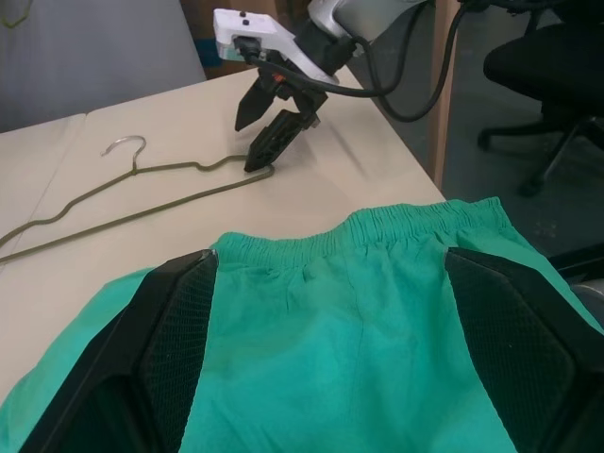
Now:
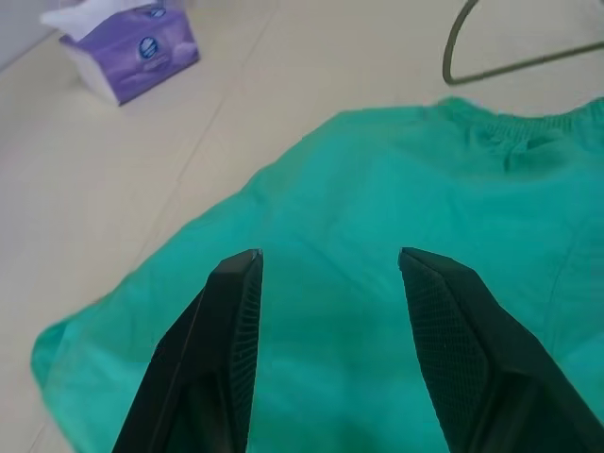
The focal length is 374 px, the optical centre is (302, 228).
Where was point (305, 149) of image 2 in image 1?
[62, 354]
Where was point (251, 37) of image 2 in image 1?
[47, 179]
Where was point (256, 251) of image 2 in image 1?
moved
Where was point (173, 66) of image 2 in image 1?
out of view
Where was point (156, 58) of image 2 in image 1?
out of view
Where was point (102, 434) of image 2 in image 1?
out of view
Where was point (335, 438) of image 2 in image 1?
out of view
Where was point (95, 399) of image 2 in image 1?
out of view
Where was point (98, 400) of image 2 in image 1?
out of view
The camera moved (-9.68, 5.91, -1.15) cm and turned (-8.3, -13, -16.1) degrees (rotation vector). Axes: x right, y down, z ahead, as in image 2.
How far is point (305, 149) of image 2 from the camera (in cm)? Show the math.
Same point in image 1: (62, 354)
Lens distortion: small
With the camera's turn undone = (62, 354) rotated by (8.3, 13, 16.1) degrees = (157, 236)
Parallax in x = 157 − 305 = -148 px
Pixels from centre = 157 − 302 = -145 px
Depth = (focal length × move right − pixels from centre × move ahead) / parallax = (374 × (-9.68) − (-145) × (-1.15)) / (-148) = (-3620.32 − 166.75) / (-148) = -3787.07 / (-148) = 25.6 cm
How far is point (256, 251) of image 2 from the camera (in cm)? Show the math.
Same point in image 1: it moved, so can't triangulate
Depth ≈ 10.2 cm
